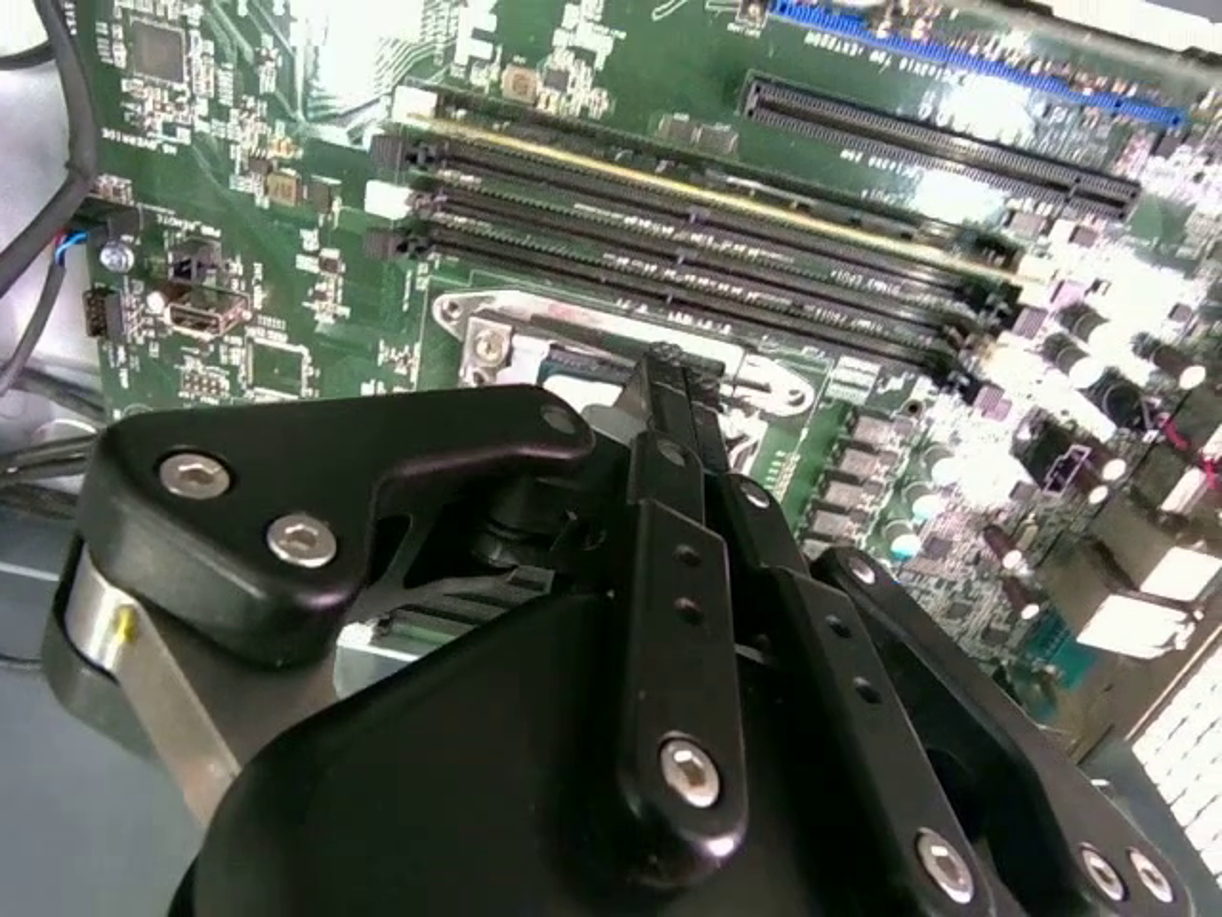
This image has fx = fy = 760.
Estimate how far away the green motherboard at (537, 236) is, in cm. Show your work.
Real size ≈ 28.0 cm
Opposite edges: (103, 129), (1182, 397)
Size in pixels = sqrt((1182 - 103)^2 + (397 - 129)^2) = 1112 px
Distance = focal length * real size / size in pixels = 760 * 28.0 / 1112 = 19.1 cm
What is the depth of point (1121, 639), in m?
0.202
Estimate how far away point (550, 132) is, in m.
0.170
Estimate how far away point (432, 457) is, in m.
0.092
